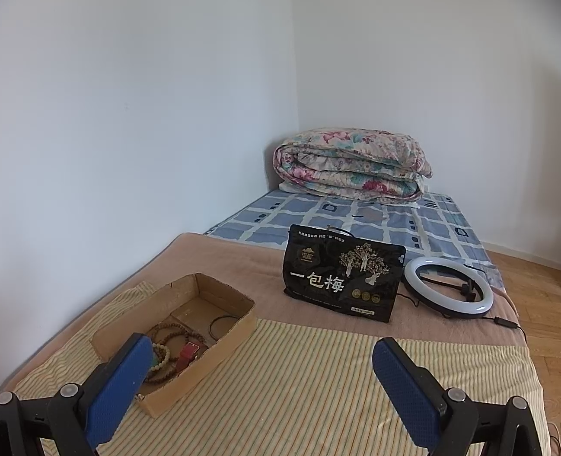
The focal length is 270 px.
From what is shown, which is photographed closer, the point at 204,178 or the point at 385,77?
the point at 204,178

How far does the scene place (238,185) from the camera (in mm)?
1097

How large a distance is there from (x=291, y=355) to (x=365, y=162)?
0.984 meters

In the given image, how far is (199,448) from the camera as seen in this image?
9.57 inches

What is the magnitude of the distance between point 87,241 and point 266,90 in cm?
106.6

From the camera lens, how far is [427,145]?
139.7 centimetres

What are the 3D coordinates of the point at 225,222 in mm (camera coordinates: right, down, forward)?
(-208, -23, 996)

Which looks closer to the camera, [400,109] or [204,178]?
[204,178]

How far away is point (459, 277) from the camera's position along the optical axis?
1.993 feet

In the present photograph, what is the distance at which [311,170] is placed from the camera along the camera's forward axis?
49.15 inches

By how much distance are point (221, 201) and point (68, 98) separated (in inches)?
26.94

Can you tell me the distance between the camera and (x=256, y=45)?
3.396 ft

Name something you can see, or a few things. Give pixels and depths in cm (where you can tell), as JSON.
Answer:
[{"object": "box", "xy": [206, 360], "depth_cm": 34.1}, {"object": "white ring light", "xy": [448, 288]}]

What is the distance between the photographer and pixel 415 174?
3.528ft

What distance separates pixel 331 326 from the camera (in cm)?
47.1

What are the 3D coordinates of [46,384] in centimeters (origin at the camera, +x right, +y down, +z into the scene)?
(-41.7, 26.7, 27.2)

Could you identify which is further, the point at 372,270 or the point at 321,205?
the point at 321,205

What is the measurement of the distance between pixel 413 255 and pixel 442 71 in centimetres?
125.6
